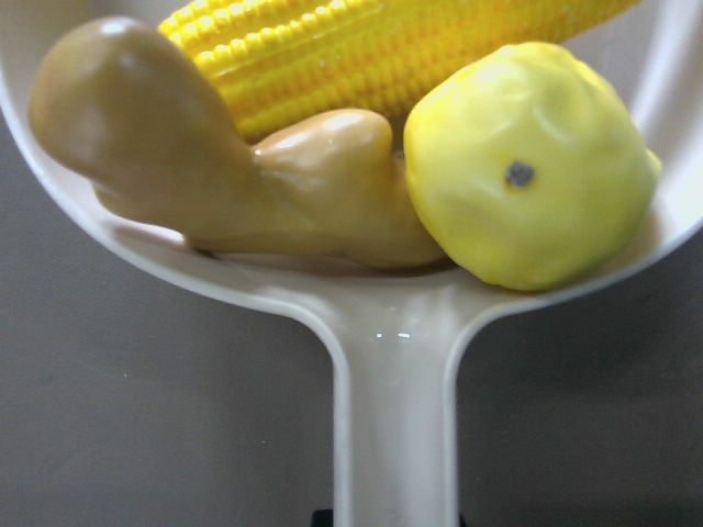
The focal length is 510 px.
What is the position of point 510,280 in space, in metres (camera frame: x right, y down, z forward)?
(0.044, 0.004, 0.141)

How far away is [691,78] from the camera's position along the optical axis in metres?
0.18

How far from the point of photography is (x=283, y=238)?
5.73 inches

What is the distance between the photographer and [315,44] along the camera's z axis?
0.473 feet

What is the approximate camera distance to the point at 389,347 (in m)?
0.14

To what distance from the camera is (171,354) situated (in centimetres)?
19.6

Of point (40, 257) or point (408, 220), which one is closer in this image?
point (408, 220)

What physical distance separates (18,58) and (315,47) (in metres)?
0.09

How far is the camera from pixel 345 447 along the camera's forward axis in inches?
5.41

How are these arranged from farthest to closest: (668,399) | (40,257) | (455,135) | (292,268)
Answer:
1. (668,399)
2. (40,257)
3. (292,268)
4. (455,135)

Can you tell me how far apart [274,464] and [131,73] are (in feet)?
0.50

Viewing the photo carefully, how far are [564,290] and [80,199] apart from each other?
0.14 metres

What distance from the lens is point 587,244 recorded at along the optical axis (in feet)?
0.42

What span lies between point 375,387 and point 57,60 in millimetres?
107

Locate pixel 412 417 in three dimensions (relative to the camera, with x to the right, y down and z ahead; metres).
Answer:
(0.016, 0.041, 0.139)

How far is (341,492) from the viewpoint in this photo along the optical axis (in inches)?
5.32

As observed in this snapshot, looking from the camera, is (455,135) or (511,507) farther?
(511,507)

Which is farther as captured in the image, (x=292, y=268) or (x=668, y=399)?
(x=668, y=399)

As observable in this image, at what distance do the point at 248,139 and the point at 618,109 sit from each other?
10.1 centimetres

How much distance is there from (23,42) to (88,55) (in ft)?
0.23

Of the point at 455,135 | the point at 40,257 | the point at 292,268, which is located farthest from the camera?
the point at 40,257

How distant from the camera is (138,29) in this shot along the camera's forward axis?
0.11 metres

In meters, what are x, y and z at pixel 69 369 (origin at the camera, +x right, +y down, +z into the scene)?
(-0.107, 0.039, 0.193)
